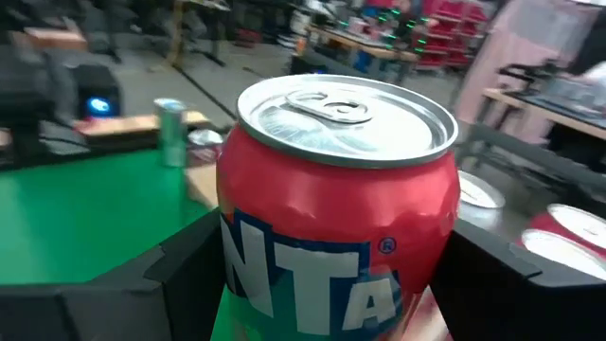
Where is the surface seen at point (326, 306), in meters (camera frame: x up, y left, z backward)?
(-0.032, -0.006, -0.071)

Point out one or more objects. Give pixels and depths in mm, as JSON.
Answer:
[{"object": "red can", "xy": [338, 203], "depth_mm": 62}]

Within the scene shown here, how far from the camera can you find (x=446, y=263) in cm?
8.5

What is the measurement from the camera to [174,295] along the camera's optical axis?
0.064m

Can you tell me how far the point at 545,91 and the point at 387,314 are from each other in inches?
117.22

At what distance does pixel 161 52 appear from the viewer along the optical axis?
162.16 inches

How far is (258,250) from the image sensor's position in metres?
0.070

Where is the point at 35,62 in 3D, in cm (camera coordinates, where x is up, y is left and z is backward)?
(18.3, 46.0, -52.9)

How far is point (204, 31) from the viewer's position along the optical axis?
4.253 metres

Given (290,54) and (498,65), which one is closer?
(498,65)

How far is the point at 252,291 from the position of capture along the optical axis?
77 millimetres

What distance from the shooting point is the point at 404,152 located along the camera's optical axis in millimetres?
66

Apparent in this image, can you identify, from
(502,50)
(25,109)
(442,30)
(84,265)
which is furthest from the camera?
(442,30)

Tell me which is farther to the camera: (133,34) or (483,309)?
(133,34)

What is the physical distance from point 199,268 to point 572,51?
465.1 cm

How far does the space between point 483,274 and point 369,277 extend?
0.028 m

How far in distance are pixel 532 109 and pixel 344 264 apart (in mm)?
2771

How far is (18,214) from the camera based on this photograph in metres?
0.464
